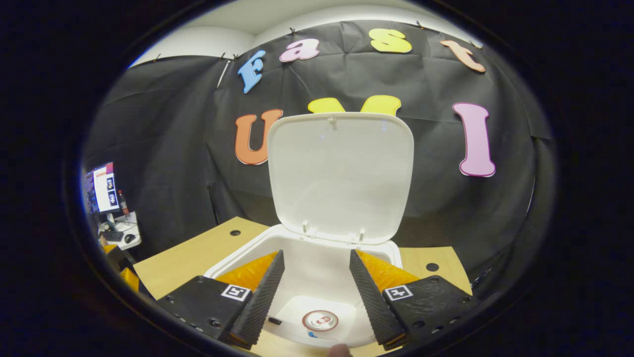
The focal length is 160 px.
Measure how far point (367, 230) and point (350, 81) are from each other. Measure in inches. ~23.4 in.
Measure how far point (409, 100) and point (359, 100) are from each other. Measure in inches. ~7.3 in.
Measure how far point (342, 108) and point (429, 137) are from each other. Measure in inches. ~13.0 in.
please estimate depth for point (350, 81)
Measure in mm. ~478 mm.
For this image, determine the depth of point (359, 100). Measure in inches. ~19.1 in.
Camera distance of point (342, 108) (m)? ~0.516 m.
